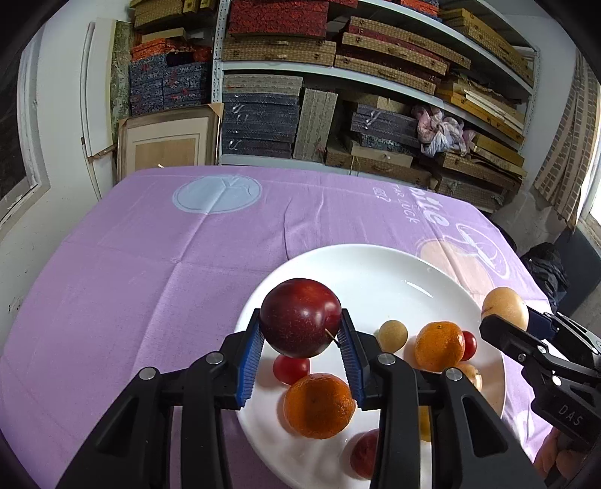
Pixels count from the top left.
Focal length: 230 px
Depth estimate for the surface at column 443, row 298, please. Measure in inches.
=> 9.0
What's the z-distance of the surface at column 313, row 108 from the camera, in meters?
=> 0.985
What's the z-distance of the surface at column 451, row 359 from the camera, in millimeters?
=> 149
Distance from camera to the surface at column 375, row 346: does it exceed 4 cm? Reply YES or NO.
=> YES.
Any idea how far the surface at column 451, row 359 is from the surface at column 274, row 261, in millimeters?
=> 216
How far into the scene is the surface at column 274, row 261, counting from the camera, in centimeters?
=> 27.3
